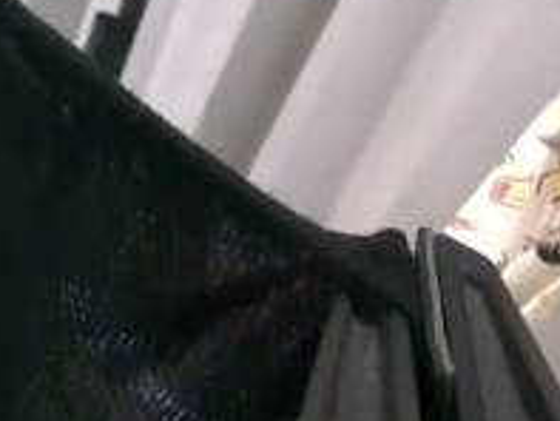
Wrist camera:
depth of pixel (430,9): 1.02 meters
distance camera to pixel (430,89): 1.04 meters
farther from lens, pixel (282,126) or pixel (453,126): Pixel (282,126)
